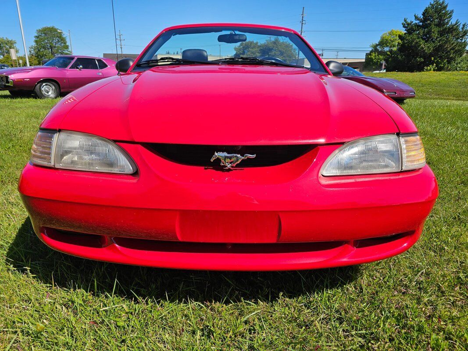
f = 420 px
greater longest dimension the car hood located at (227, 107) vs the chrome horse badge located at (230, 159) ... car hood
greater longest dimension the front bumper located at (229, 213) vs the clear headlight lens located at (80, 152) ... front bumper
measured distance the car hood located at (227, 107) to the clear headlight lens located at (80, 152) (m) ... 0.6
the amber turn signal lens located at (412, 152) camera depth (m) ... 1.9
